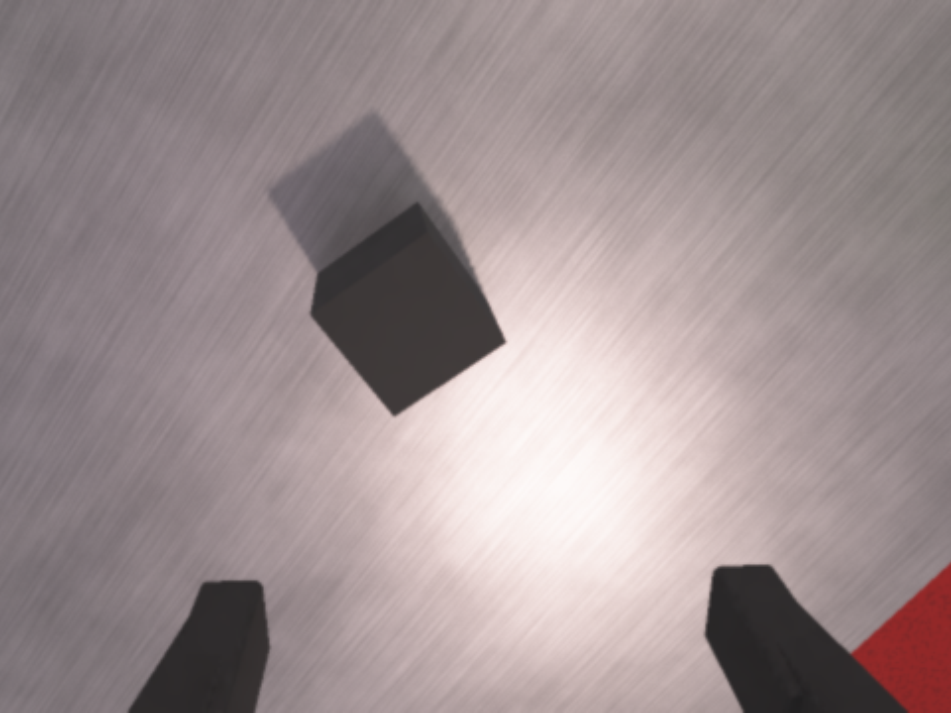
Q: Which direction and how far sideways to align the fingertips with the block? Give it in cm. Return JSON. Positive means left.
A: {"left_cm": 1.4}
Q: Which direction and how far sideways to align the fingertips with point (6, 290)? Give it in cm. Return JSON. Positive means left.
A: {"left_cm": 14.2}
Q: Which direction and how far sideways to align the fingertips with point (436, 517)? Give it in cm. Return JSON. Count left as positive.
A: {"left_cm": 0.4}
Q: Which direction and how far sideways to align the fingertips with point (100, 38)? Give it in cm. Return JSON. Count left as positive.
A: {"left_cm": 10.1}
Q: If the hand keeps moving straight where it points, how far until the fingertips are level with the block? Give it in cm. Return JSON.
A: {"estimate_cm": 10.8}
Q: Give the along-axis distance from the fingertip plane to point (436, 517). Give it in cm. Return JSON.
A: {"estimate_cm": 15.2}
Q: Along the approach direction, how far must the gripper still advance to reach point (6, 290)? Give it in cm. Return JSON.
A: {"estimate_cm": 14.1}
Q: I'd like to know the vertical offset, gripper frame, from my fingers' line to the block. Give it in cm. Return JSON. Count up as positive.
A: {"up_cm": 1.7}
